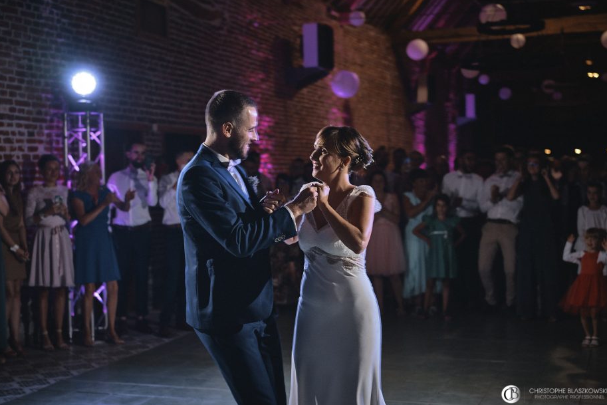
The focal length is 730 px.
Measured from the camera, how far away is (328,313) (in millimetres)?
2979

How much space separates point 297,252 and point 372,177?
116 centimetres

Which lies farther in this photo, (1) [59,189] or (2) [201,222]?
(1) [59,189]

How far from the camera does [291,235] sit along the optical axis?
250 cm

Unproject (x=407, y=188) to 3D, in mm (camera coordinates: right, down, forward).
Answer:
(1162, -155, 8117)

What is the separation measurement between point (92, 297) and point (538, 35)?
14654 millimetres

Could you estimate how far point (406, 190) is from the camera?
8.13m

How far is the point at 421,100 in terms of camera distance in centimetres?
1686

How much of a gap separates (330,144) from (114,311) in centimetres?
388

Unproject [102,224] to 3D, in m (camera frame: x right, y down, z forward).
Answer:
(-1.71, 0.19, 6.19)

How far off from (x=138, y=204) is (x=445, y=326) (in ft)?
10.0

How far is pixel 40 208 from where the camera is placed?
6.00 metres

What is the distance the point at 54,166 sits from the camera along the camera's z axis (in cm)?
609

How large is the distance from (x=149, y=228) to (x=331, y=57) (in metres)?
5.23

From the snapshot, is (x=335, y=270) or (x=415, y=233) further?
(x=415, y=233)

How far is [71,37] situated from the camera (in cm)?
699

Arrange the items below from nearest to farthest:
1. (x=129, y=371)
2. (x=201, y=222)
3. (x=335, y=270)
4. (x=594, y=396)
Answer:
(x=201, y=222), (x=335, y=270), (x=594, y=396), (x=129, y=371)

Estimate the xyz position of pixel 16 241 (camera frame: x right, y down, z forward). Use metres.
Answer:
(-2.29, 0.31, 5.84)

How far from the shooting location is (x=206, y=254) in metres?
2.52

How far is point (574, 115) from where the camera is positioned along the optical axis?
24.8 metres

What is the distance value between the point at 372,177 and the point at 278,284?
1499 millimetres

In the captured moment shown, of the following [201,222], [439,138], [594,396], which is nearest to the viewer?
[201,222]

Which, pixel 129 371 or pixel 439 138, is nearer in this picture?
pixel 129 371
